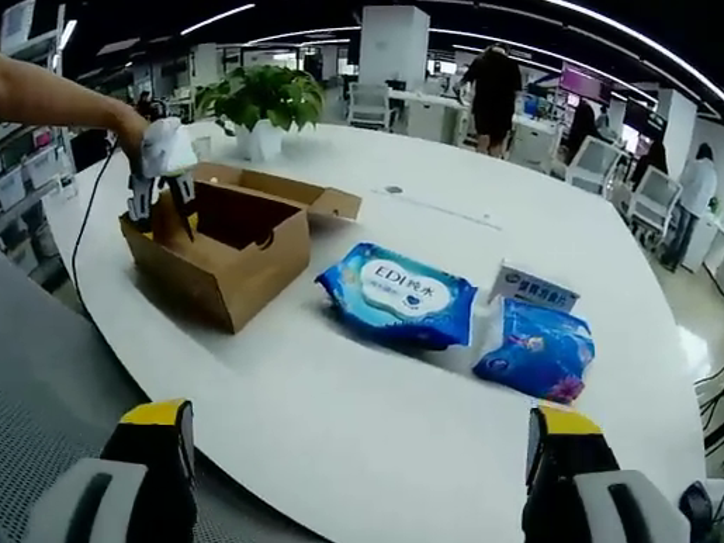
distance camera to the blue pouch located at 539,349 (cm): 24.9
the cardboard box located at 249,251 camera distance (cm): 29.8
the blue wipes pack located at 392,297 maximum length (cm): 17.2
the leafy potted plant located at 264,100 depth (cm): 68.8
